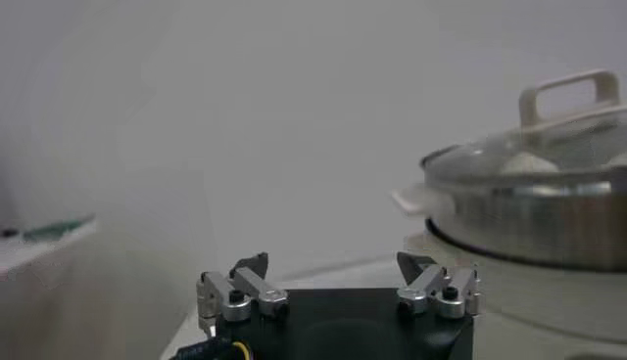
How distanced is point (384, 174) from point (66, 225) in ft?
1.77

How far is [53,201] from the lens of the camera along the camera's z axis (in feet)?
2.07

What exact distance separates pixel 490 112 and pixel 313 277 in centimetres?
47.3

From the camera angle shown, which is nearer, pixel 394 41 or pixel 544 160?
pixel 544 160

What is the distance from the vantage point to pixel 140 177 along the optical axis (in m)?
0.63

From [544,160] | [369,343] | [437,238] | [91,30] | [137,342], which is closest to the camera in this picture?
[369,343]

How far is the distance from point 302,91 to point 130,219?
0.42 m

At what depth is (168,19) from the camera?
1.915 feet

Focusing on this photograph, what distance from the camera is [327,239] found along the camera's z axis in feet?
2.15

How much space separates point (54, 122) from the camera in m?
0.61

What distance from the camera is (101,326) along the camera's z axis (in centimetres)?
67.1

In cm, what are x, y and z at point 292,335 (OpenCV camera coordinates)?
(-0.9, 6.4, 13.8)

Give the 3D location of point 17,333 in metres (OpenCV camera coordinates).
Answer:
(-0.611, 0.304, 0.663)

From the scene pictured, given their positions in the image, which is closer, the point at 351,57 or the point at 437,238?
the point at 437,238

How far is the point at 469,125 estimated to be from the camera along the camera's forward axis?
0.62 meters

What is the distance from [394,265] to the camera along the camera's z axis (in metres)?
0.62

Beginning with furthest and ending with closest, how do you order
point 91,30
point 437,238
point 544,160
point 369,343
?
point 91,30, point 544,160, point 437,238, point 369,343

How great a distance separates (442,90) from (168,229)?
1.976ft

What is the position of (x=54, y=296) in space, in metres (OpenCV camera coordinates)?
(-0.533, 0.229, 0.658)

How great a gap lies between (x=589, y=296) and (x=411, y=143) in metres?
0.43

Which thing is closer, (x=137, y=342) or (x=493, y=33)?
(x=493, y=33)

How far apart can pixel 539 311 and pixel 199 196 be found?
563 millimetres

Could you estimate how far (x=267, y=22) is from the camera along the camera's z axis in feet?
1.93
